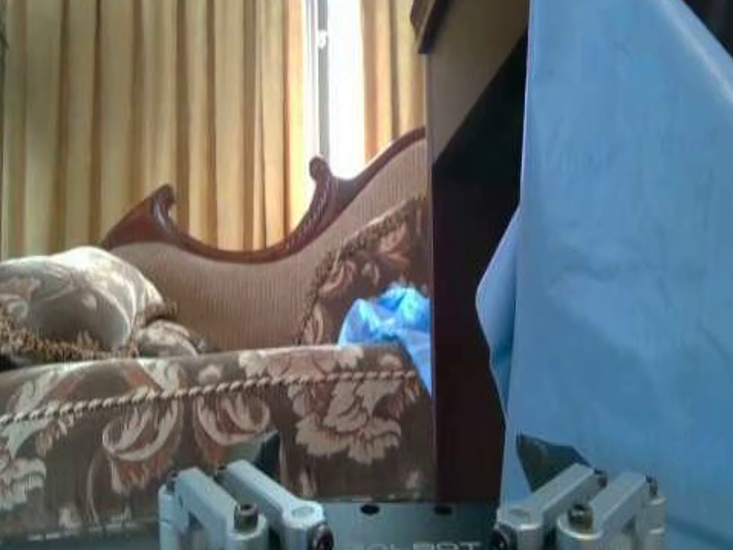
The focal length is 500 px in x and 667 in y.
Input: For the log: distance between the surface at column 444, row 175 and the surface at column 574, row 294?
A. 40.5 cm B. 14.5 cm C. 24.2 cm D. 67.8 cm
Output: A
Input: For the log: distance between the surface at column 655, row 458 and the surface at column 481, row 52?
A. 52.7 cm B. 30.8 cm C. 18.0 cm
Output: B
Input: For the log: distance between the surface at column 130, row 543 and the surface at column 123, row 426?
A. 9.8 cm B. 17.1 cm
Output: B
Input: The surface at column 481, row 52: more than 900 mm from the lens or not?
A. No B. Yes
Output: A
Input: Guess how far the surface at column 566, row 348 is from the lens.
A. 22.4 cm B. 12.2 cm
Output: A
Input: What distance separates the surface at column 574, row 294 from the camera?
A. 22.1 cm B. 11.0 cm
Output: A
